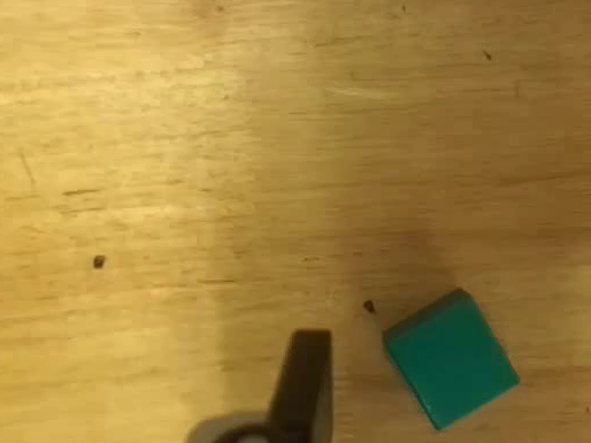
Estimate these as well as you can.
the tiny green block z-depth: 27.1 centimeters.
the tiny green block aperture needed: 3.1 centimeters.
